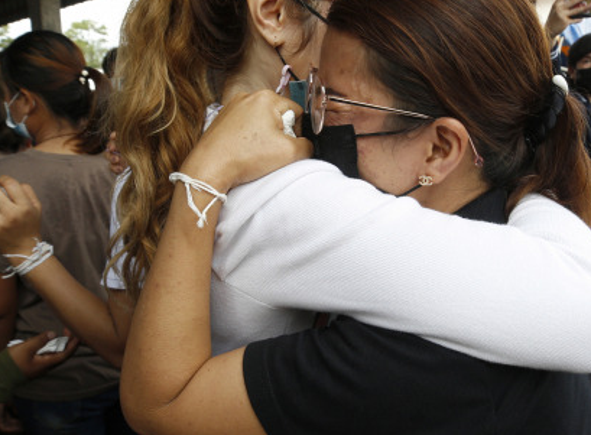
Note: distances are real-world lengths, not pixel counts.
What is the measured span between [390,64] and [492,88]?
192mm

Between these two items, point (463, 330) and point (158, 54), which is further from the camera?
point (158, 54)

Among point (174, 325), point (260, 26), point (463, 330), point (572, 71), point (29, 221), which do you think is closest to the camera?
point (463, 330)

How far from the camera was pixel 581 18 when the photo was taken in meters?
3.31

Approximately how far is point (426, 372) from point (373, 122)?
20.1 inches

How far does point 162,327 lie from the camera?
0.86 meters

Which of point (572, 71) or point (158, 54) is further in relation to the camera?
point (572, 71)

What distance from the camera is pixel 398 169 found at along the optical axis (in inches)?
42.4

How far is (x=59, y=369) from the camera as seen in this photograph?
2166mm

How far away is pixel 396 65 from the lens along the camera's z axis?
997 millimetres

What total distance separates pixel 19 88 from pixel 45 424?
1.40m

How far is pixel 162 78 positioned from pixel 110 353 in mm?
854

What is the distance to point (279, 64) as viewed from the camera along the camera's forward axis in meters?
1.32

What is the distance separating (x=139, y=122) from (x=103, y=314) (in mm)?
675

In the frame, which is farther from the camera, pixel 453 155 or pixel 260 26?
pixel 260 26

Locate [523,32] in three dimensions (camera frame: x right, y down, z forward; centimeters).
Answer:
(43, -34, 102)

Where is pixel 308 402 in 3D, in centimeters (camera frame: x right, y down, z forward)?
(2, 27, 77)

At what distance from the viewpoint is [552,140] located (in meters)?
1.15

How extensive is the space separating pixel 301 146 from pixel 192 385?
0.45 metres

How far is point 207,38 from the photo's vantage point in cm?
140

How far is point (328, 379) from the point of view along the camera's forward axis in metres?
0.77

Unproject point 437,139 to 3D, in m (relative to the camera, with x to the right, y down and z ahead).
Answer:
(0.27, -0.15, 1.03)

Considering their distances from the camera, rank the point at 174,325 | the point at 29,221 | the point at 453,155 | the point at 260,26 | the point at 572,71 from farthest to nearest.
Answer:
the point at 572,71 > the point at 29,221 > the point at 260,26 > the point at 453,155 > the point at 174,325
